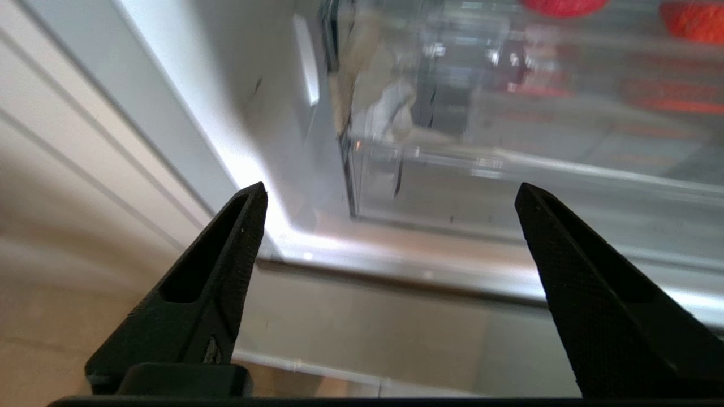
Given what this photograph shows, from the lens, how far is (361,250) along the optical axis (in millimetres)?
230

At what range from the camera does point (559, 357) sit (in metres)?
0.231

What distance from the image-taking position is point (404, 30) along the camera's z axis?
0.270 metres

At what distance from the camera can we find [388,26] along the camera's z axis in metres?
0.270

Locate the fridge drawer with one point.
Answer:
(509, 147)
